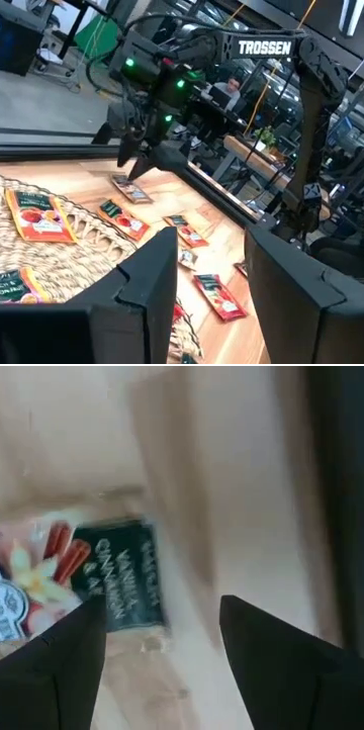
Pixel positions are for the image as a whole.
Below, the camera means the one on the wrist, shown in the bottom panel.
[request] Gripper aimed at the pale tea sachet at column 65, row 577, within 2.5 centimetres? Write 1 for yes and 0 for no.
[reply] 0
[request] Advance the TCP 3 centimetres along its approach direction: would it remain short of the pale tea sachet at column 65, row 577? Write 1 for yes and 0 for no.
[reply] 0
